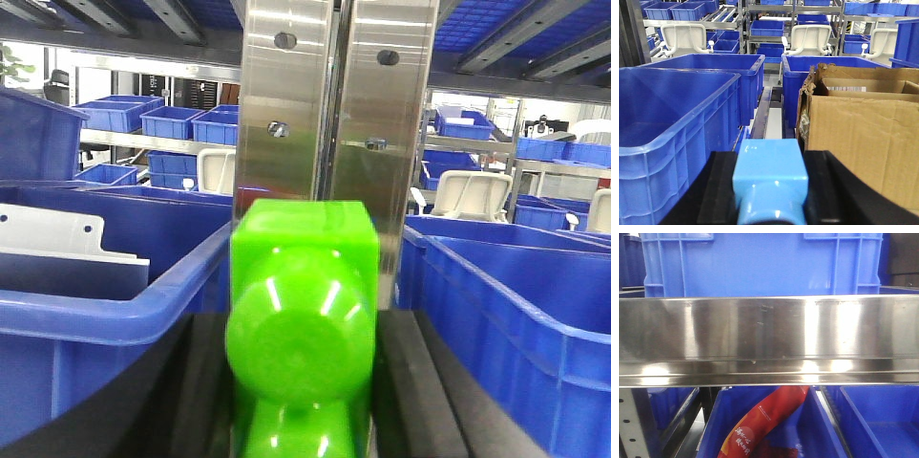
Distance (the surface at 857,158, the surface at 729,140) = 297 millimeters
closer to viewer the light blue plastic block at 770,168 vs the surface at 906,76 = The light blue plastic block at 770,168
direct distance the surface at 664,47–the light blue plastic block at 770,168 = 2710 millimeters
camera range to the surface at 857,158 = 328 millimeters
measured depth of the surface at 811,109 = 321 millimeters
